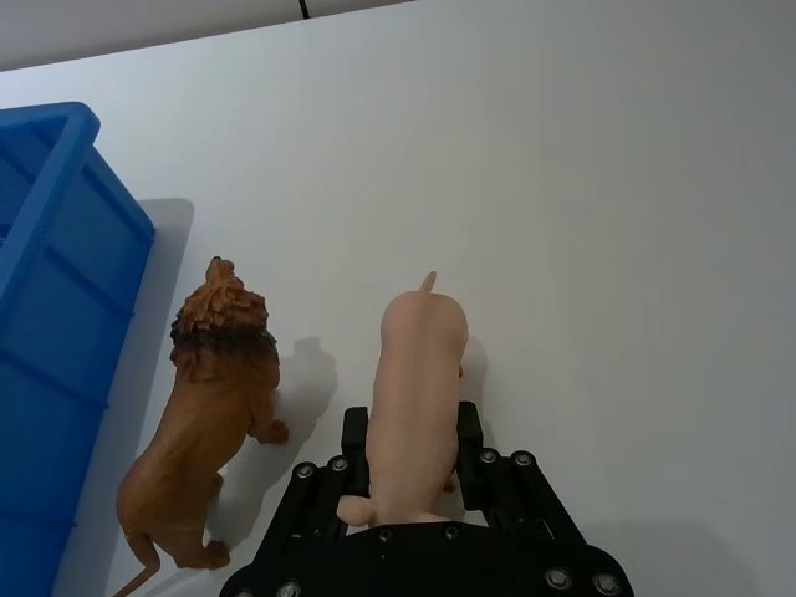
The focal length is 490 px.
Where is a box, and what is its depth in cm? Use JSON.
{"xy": [50, 124], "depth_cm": 21.9}
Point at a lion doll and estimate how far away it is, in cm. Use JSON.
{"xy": [213, 412], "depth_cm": 15.2}
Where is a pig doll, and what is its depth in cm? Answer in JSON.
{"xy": [417, 374], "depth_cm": 15.8}
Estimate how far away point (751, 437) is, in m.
0.173
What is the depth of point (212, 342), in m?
0.151
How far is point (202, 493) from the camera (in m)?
0.155
